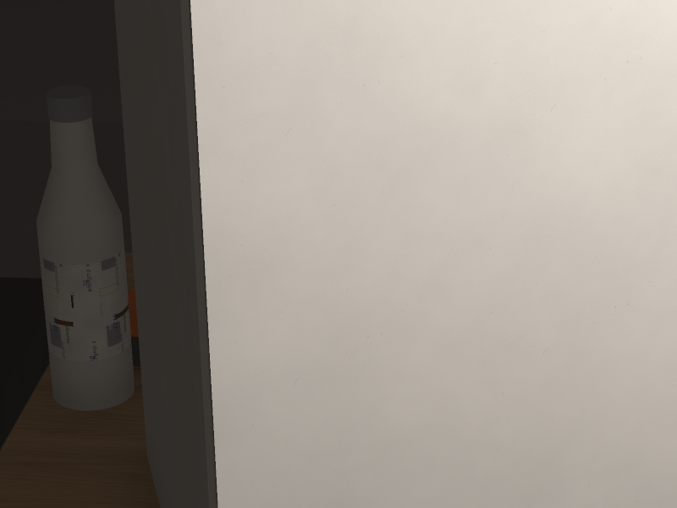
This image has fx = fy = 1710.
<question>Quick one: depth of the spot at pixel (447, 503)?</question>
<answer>About 850 mm</answer>
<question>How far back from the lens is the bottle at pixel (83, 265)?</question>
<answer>About 1192 mm</answer>
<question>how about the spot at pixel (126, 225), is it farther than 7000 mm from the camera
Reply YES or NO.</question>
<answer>NO</answer>
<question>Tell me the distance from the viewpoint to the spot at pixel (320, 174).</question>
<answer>About 767 mm</answer>
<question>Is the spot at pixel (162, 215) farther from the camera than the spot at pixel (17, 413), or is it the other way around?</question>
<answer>The spot at pixel (17, 413)</answer>
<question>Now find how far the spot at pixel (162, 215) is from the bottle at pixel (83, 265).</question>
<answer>About 305 mm</answer>
